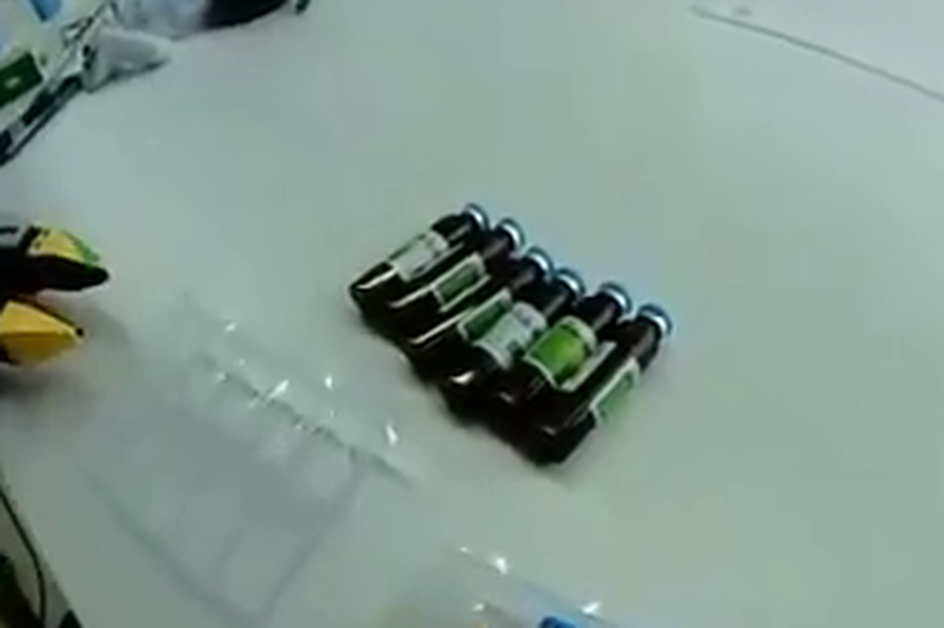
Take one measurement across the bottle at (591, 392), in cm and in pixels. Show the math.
Real size ≈ 7.1 cm
Endpoints: (531, 455), (666, 315)
Apparent size = √((666 − 531)² + (455 − 315)²) = 194 px
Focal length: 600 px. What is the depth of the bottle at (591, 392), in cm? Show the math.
Depth = focal length × real size ÷ apparent size = 600 × 7.1 ÷ 194 = 22.0 cm
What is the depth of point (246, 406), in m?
0.220
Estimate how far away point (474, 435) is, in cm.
20.9
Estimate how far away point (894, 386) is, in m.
0.212
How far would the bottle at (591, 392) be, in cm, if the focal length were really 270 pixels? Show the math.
Depth = focal length × real size ÷ apparent size = 270 × 7.1 ÷ 194 = 9.9 cm
